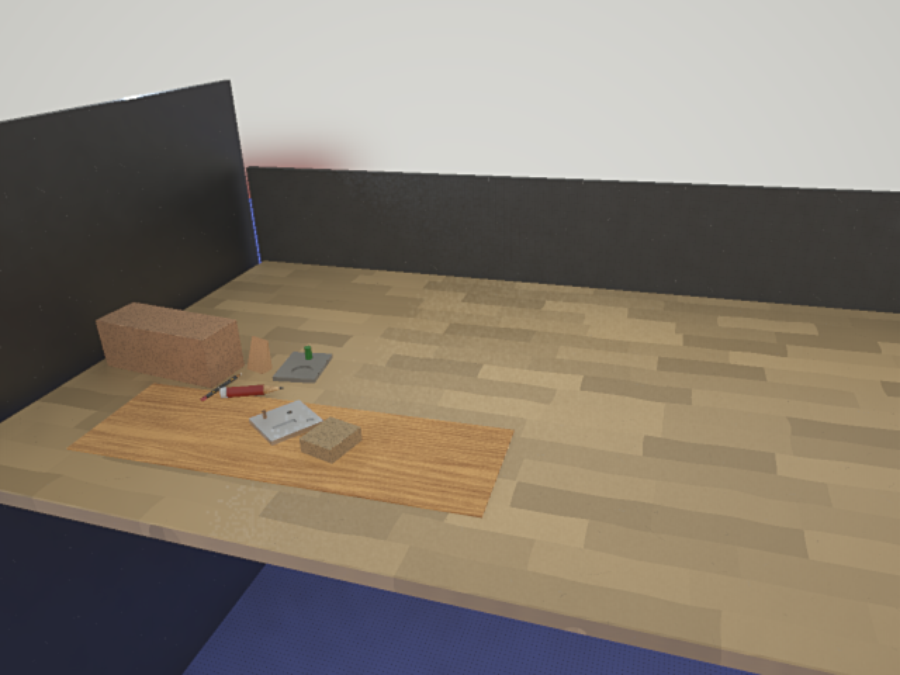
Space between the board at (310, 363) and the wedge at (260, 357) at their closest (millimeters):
20 mm
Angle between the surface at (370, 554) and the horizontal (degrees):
0 degrees
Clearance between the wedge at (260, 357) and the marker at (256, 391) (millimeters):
73 mm
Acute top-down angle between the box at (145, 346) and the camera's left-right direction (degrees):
23 degrees
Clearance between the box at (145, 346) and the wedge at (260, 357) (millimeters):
12 mm
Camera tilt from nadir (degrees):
64 degrees
